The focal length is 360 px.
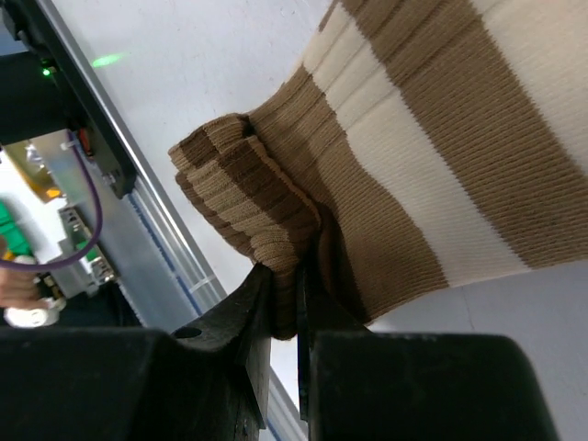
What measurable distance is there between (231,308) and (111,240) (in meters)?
0.51

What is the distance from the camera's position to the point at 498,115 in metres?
0.07

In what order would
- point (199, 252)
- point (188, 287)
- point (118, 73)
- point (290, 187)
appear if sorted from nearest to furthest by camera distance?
point (290, 187), point (118, 73), point (199, 252), point (188, 287)

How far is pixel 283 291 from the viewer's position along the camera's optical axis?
113 mm

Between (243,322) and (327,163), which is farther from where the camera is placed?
(327,163)

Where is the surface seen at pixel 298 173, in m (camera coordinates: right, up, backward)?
(-0.001, 0.015, -0.119)

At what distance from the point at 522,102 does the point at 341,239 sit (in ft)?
0.22

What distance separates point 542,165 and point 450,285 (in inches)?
1.60

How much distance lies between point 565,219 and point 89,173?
0.47 meters

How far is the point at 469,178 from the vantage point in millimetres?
80

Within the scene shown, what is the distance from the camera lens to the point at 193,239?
26.8cm

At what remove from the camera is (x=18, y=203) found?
1697 millimetres

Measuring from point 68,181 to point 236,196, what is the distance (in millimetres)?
590

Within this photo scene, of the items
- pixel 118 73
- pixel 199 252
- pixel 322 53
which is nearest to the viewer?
pixel 322 53

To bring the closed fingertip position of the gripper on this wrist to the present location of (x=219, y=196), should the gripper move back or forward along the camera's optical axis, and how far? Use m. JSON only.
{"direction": "back", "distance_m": 0.027}

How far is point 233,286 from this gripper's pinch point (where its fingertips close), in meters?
0.11

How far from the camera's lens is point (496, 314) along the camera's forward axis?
101 mm

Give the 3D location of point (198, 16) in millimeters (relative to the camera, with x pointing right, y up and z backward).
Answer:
(-40, 78, -139)

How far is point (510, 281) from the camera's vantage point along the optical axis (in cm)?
9.3

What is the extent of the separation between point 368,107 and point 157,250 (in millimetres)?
288

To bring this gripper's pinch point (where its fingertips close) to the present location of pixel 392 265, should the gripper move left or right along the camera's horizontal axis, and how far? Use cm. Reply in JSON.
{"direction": "right", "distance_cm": 3.2}

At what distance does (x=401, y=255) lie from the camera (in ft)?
0.34

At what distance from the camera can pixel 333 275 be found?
125mm

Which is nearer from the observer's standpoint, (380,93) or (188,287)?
(380,93)

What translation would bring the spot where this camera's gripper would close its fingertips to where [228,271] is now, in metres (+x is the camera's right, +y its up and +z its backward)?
(-0.044, -0.017, -0.093)

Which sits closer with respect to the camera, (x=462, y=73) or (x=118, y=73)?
(x=462, y=73)

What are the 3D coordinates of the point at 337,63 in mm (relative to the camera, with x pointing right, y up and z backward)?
(9, 40, -93)
